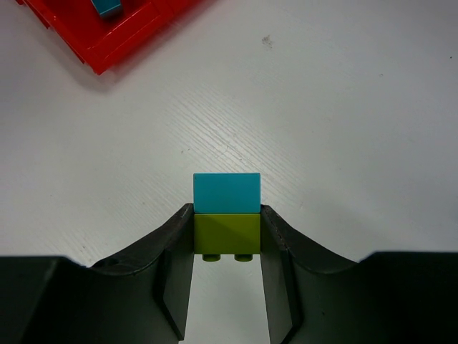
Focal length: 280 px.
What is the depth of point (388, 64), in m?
0.32
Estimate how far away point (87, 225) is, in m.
0.29
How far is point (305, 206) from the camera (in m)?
0.28
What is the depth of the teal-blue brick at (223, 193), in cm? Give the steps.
Real size ≈ 3.1 cm
Opposite edges: (194, 193), (260, 193)
Size in pixels = 260 − 194 = 66 px
Depth = focal length × real size ÷ size in pixels = 280 × 3.1 ÷ 66 = 13.2 cm
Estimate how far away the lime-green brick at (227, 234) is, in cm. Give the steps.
Real size ≈ 1.8 cm
Opposite edges: (227, 214), (227, 254)
Size in pixels = 254 − 214 = 40 px
Depth = focal length × real size ÷ size in pixels = 280 × 1.8 ÷ 40 = 12.6 cm
